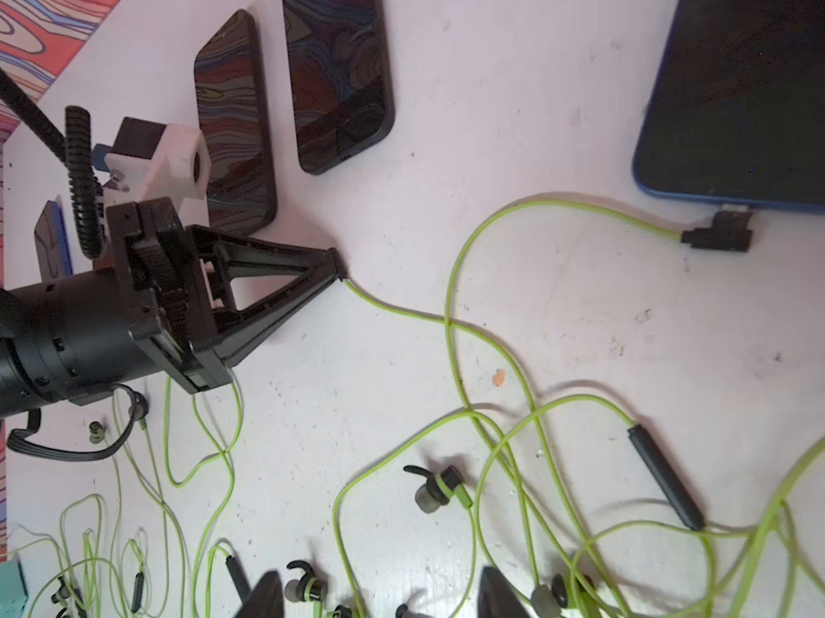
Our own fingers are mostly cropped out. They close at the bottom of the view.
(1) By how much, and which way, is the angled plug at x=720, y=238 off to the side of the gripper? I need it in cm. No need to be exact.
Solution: Right: 12 cm
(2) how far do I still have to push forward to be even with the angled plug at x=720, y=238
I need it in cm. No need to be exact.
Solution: 9 cm
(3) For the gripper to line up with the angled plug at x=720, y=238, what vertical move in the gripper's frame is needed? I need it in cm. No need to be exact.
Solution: Up: 5 cm
